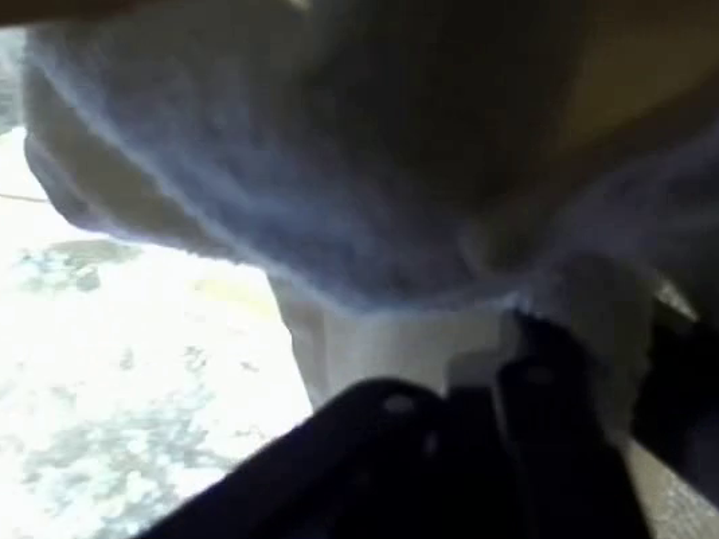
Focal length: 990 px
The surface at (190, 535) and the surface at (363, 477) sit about 21 mm from each other.
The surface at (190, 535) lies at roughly 100 mm from the camera.
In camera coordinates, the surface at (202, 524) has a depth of 102 mm.
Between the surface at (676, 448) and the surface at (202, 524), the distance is 75 mm.
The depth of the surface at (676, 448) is 144 mm.
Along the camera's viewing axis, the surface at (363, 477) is 112 mm out.
